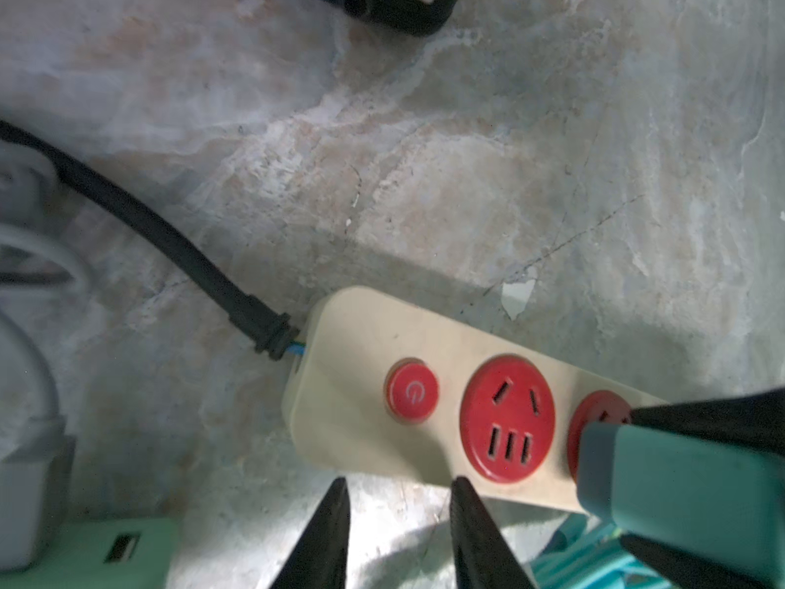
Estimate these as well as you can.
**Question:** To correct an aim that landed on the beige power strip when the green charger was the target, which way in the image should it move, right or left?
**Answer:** Left.

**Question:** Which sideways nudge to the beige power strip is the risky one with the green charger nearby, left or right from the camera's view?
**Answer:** Left.

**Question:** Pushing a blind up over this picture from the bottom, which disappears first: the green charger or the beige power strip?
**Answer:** The green charger.

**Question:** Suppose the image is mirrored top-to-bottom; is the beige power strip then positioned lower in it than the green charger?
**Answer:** Yes.

